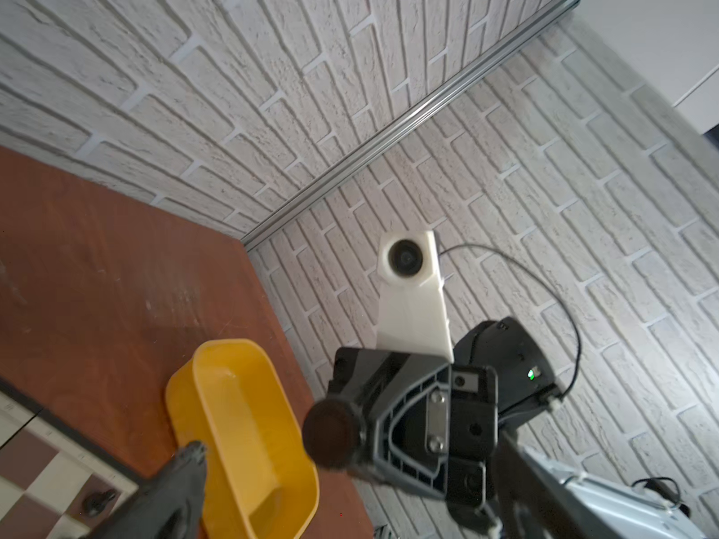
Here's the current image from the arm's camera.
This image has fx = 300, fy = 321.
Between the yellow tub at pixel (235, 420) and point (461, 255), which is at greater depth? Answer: Point (461, 255).
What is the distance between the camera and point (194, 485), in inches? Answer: 3.2 inches.
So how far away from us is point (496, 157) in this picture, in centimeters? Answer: 71.5 centimeters.
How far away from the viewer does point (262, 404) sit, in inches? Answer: 18.7 inches.
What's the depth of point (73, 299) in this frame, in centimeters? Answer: 33.0 centimeters.
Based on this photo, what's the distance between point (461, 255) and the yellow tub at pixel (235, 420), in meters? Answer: 0.552 meters.
